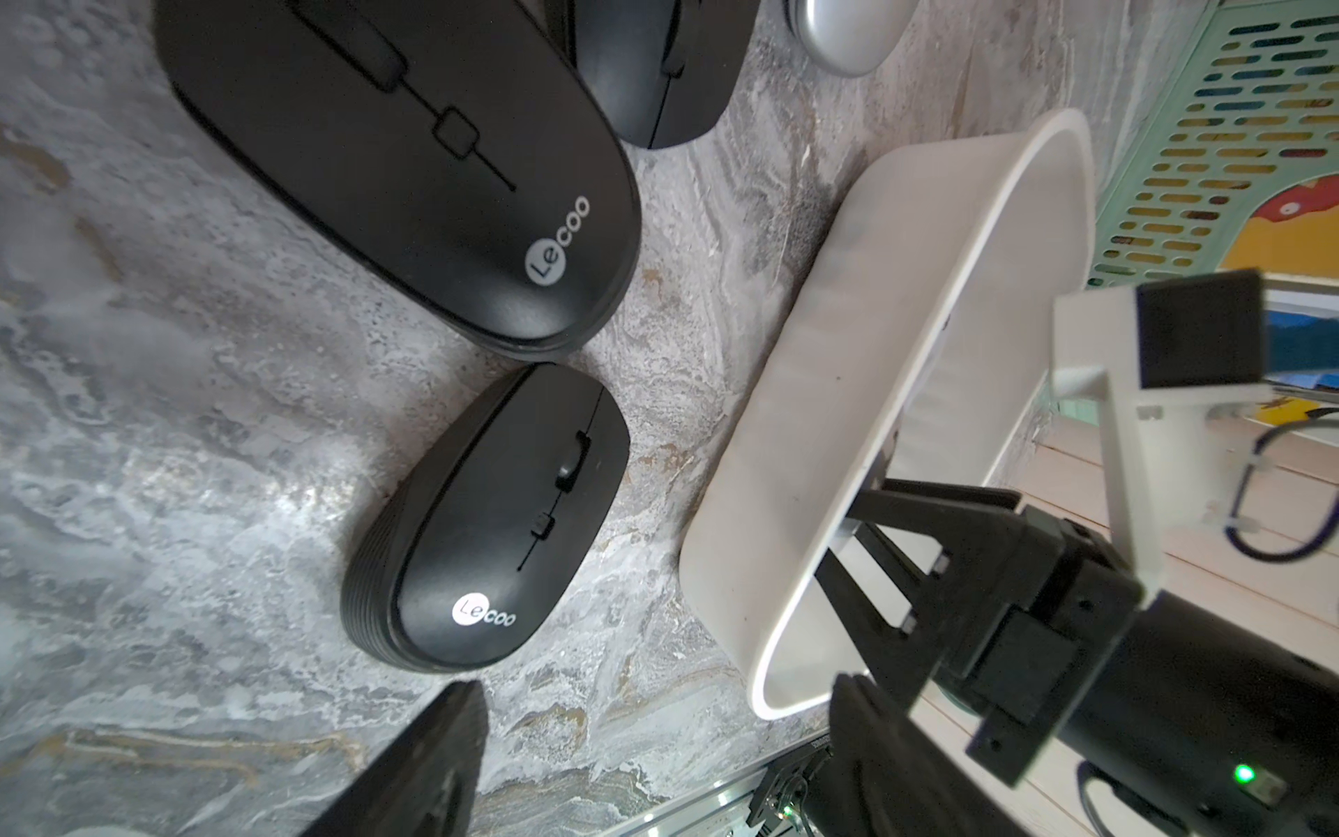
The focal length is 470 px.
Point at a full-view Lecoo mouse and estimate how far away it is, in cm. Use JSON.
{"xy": [481, 536], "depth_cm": 12.4}
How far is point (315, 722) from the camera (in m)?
0.144
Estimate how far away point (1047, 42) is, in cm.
25.3
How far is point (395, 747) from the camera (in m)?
0.073
